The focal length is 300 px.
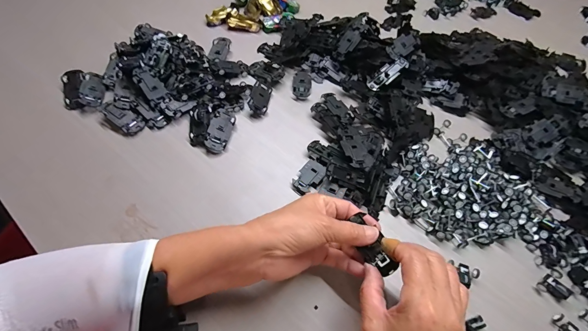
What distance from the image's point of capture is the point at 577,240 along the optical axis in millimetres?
358

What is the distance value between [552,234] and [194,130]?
0.469 m

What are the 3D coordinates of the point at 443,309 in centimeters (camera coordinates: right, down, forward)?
(10.9, 10.4, 21.9)

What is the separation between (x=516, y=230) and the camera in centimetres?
35.4

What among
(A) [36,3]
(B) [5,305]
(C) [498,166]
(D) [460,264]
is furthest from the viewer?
(A) [36,3]

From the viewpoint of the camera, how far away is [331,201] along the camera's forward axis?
31.7cm

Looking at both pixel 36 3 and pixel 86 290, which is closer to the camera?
pixel 86 290

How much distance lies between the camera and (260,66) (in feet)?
1.616

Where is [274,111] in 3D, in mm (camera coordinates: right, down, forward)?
(-30, -82, 459)

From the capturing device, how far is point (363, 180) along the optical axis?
0.382 meters

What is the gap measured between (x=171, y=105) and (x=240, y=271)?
277 millimetres

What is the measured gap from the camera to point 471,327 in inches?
11.89

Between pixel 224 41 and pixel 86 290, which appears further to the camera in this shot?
pixel 224 41

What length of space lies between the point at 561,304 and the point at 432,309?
0.229 metres

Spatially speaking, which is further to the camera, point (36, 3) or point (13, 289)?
point (36, 3)

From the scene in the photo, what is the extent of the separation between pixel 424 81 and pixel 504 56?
0.432 ft

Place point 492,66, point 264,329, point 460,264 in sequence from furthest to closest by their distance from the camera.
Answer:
point 492,66
point 460,264
point 264,329

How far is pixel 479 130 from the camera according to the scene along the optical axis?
45.8 centimetres

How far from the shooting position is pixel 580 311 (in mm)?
324

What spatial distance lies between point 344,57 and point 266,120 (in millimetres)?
161

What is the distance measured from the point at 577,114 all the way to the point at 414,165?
26.9 cm

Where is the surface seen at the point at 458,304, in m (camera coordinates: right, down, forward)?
(0.128, 0.107, 0.235)

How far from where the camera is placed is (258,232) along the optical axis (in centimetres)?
26.0
